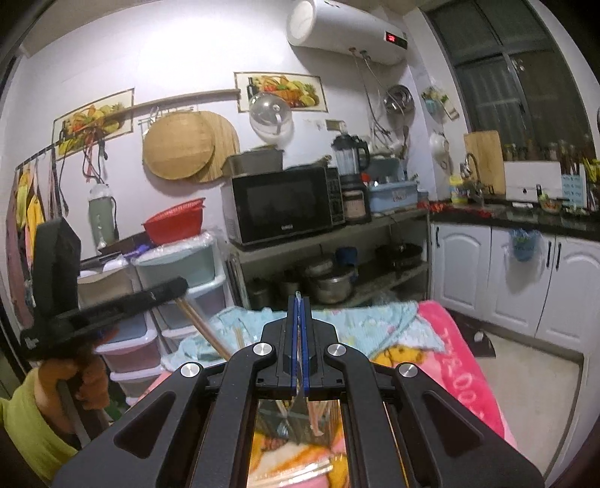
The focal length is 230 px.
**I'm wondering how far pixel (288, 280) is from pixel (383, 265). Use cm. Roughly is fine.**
About 65 cm, straight-line.

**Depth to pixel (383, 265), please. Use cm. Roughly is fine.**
I'd say 141 cm.

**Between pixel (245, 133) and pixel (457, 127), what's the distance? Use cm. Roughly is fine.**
Roughly 160 cm in a straight line.

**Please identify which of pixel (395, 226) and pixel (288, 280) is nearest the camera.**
It's pixel (288, 280).

